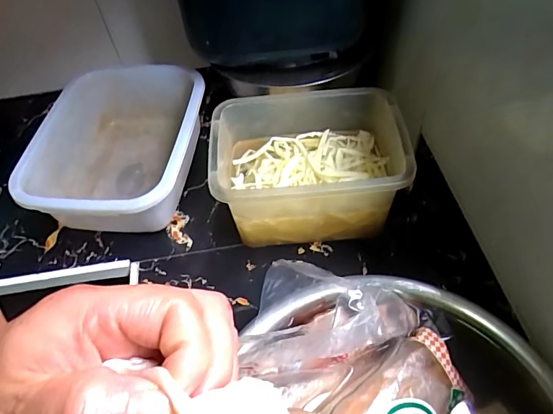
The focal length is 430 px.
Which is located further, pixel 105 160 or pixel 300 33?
pixel 105 160

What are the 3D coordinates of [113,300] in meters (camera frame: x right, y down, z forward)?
(-0.062, 0.035, 0.163)

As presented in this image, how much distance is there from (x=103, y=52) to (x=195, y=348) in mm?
836

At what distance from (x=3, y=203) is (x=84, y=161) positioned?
155 mm

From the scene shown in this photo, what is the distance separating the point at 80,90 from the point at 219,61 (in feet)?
0.931

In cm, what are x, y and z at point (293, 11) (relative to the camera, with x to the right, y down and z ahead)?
(2.1, -23.7, 52.0)

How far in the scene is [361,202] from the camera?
52.2 centimetres

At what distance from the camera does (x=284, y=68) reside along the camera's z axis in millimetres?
599

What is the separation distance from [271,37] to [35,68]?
0.616m

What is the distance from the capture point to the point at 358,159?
57.8 centimetres

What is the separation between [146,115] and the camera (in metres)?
0.737

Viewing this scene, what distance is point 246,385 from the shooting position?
6.26 inches

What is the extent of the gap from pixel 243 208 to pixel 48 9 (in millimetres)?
590

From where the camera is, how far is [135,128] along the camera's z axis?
2.462ft

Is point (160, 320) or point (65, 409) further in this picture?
point (160, 320)

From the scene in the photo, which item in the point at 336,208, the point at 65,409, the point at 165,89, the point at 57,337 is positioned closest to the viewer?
the point at 65,409

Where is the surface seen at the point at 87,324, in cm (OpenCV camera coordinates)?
(-7.0, 4.3, 15.8)

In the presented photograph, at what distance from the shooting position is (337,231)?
588mm

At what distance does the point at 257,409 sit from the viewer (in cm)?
15.4

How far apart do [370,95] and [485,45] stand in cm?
14.8

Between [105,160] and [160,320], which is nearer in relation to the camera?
[160,320]

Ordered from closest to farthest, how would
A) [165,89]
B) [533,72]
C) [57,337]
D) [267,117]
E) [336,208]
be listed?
[57,337]
[533,72]
[336,208]
[267,117]
[165,89]

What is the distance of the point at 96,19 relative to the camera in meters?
0.783
